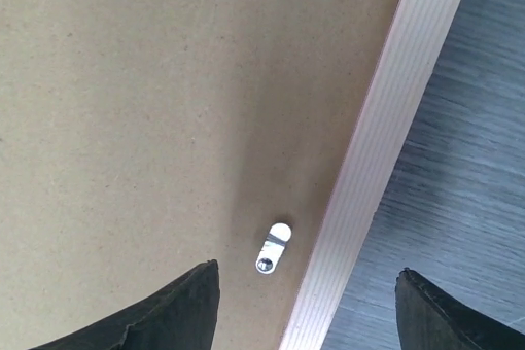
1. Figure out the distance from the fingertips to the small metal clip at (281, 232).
2.5 centimetres
